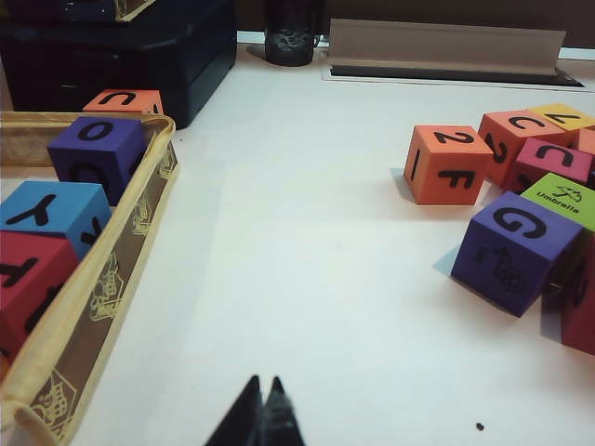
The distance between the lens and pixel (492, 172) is 39 cm.
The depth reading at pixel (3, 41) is 39 cm.
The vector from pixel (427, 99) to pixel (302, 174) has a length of 25 cm.
